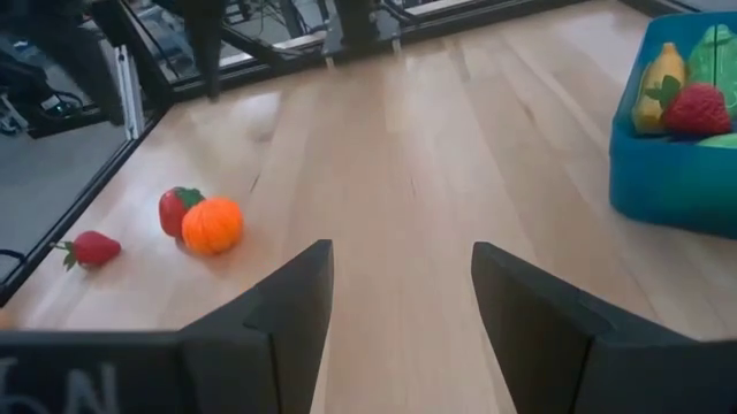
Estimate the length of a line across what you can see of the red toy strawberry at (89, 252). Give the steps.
Physical span ≈ 3.4 cm
Endpoints: (81, 233), (96, 265)
Span in pixels = √((96 − 81)² + (265 − 233)²) = 35 px
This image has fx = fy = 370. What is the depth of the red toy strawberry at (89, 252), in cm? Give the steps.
Distance = focal length × physical span / span in pixels = 370 × 3.4 / 35 = 35.9 cm
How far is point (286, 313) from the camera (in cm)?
6.4
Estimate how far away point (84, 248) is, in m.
0.347
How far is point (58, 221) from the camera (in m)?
0.444
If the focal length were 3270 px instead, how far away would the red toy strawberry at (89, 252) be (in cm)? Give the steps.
Distance = focal length × physical span / span in pixels = 3270 × 3.4 / 35 = 317.7 cm
